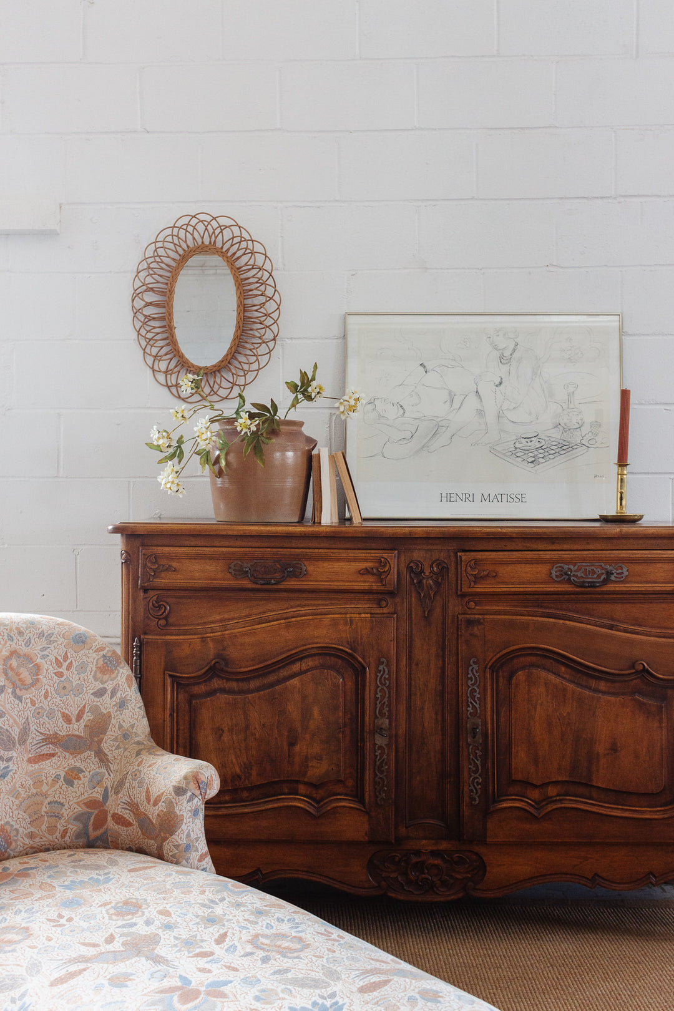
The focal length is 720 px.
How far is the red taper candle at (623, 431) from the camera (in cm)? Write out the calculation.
Endpoints: (626, 388), (622, 464)
Real span ≈ 18.8 cm
Span in the image = √((626 − 622)² + (464 − 388)²) = 76 px
Depth = focal length × real span ÷ span in the image = 720 × 18.8 ÷ 76 = 178.1 cm
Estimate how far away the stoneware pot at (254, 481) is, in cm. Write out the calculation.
Endpoints: (210, 475), (310, 475)
Real span ≈ 24.4 cm
Span in the image = 310 − 210 = 100 px
Depth = focal length × real span ÷ span in the image = 720 × 24.4 ÷ 100 = 175.7 cm
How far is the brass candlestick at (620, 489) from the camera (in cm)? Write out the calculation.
Endpoints: (621, 463), (621, 523)
Real span ≈ 15.1 cm
Span in the image = 523 − 463 = 60 px
Depth = focal length × real span ÷ span in the image = 720 × 15.1 ÷ 60 = 181.2 cm
